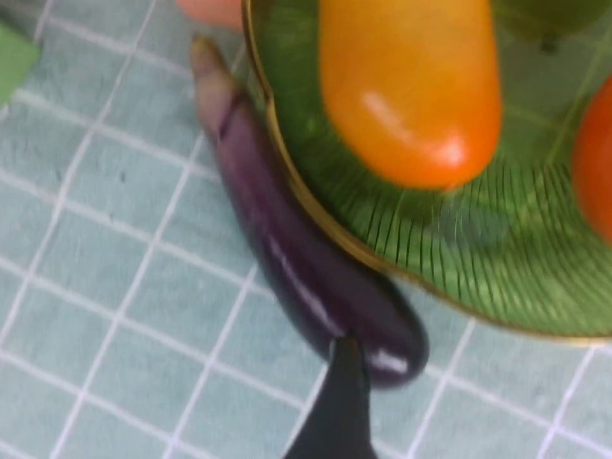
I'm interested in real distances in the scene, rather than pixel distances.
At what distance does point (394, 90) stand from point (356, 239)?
5.6 cm

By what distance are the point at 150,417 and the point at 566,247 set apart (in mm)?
194

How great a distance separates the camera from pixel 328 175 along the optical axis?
234mm

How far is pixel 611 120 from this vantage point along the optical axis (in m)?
0.200

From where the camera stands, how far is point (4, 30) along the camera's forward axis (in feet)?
0.797

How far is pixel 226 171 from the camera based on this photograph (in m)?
0.234

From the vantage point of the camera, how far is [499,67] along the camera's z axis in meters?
0.255

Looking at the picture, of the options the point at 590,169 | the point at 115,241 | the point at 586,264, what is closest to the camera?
the point at 590,169

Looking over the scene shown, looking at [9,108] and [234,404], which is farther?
[9,108]

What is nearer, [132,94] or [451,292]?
[451,292]

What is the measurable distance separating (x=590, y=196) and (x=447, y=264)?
56 mm

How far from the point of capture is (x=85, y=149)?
269 mm

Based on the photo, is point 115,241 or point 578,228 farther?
point 115,241

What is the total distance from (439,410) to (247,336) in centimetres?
8.8

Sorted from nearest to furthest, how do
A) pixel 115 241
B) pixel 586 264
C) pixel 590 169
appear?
pixel 590 169, pixel 586 264, pixel 115 241

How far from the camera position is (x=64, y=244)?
268 millimetres

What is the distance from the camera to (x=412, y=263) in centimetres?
22.2

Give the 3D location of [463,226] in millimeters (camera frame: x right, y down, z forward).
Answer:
(67, -1, 248)

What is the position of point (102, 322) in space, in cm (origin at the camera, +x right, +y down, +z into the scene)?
(-9.4, 4.3, 26.4)

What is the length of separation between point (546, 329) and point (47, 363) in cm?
21.5

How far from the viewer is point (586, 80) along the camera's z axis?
250mm

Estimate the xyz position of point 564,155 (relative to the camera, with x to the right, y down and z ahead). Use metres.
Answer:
(0.109, -0.031, 0.249)

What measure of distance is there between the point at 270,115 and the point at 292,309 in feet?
0.252
